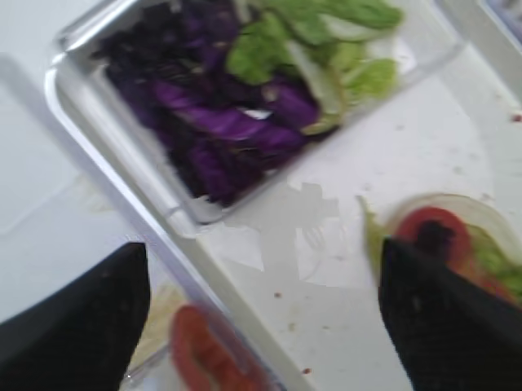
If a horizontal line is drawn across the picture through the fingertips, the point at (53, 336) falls below it.
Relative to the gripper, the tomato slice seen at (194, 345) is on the left.
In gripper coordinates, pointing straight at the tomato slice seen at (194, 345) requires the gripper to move down.
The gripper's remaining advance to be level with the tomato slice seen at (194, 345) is 8.7 centimeters.
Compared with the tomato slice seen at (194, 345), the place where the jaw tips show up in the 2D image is higher.
